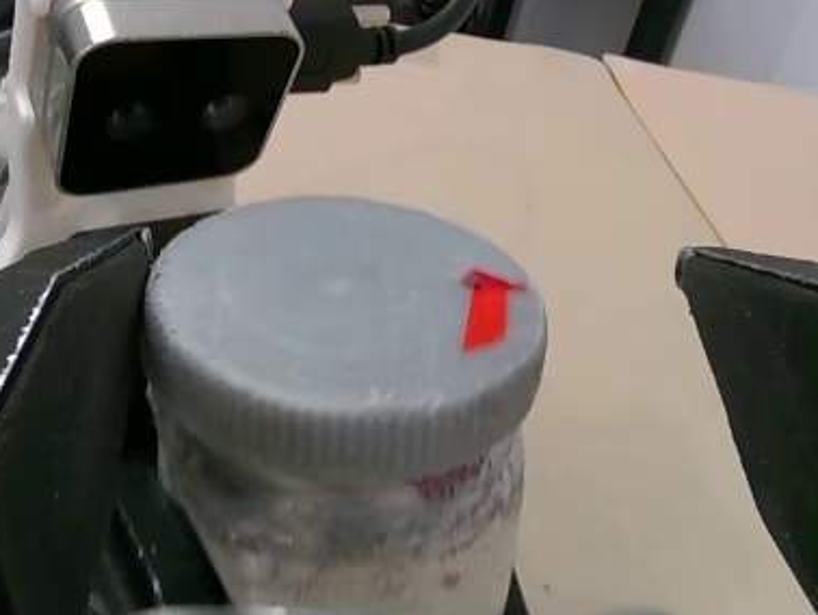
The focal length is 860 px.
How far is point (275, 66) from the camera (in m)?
0.157
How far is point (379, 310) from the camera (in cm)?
9.1
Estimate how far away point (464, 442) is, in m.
0.085
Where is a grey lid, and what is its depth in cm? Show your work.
Location: (306, 321)
Edges: (148, 337), (544, 337)
Size in pixels = 544 - 148 = 396 px
Actual size ≈ 4.2 cm
Distance = focal length × actual size / size in pixels = 860 × 4.2 / 396 = 9.1 cm
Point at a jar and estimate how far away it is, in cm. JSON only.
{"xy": [338, 423], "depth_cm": 8.0}
